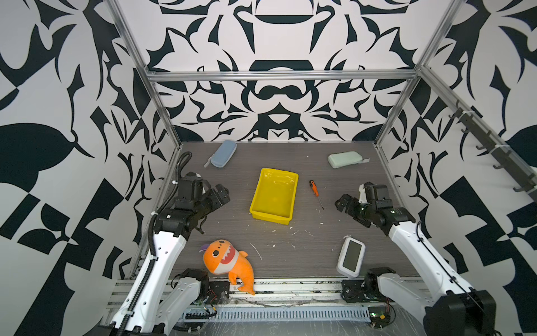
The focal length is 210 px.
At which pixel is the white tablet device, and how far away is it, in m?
(352, 252), 0.803 m
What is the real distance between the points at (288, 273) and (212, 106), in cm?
85.6
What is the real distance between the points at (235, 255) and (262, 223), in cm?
19.3
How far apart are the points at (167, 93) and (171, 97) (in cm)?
3.0
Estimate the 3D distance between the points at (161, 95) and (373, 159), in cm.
116.2
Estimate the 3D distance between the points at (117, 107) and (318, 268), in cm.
96.8
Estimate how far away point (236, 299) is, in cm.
73.9
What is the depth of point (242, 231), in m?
0.900
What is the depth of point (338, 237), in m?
0.886
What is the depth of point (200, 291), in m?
0.642
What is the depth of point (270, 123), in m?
1.178
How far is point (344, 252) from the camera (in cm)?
80.1
